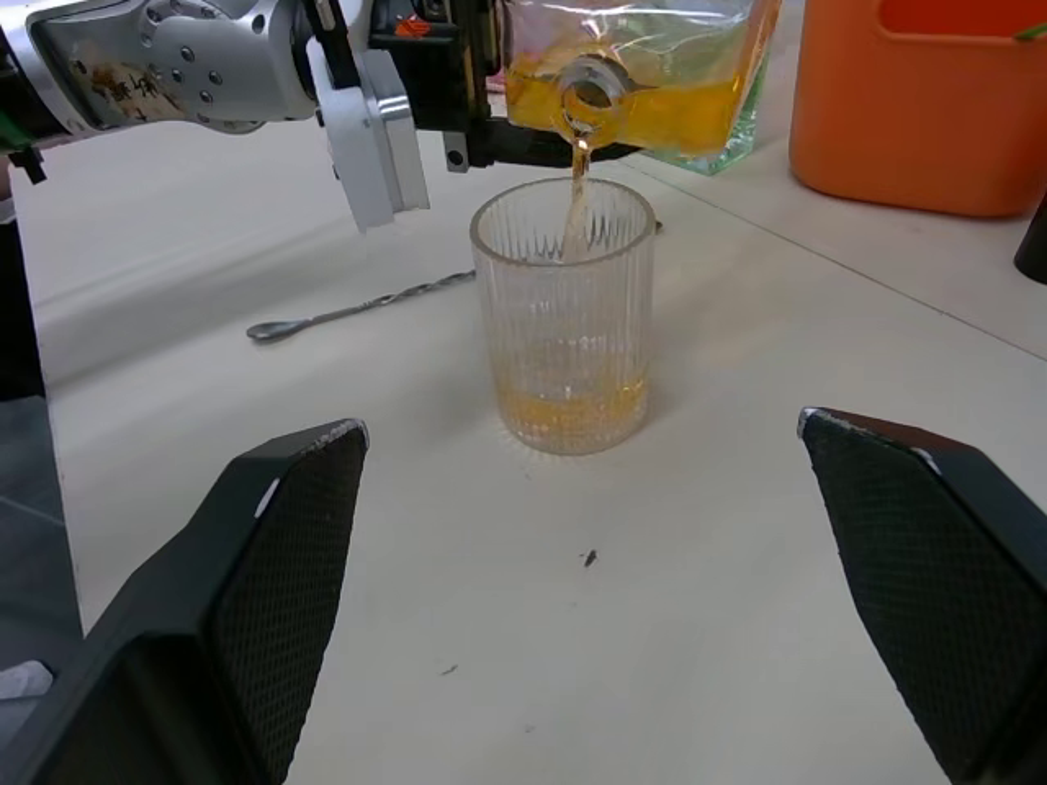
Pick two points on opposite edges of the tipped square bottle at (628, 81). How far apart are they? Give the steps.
Real span ≈ 9.0 cm
Opposite edges: (506, 81), (753, 81)
Span in pixels = 753 − 506 = 247 px
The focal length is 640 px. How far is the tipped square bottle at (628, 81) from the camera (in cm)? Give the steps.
Depth = focal length × real span / span in pixels = 640 × 9.0 / 247 = 23.3 cm
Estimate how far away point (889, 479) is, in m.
0.080
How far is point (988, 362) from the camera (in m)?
0.293
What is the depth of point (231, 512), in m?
0.068
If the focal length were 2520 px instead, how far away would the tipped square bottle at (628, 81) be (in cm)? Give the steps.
Depth = focal length × real span / span in pixels = 2520 × 9.0 / 247 = 91.8 cm
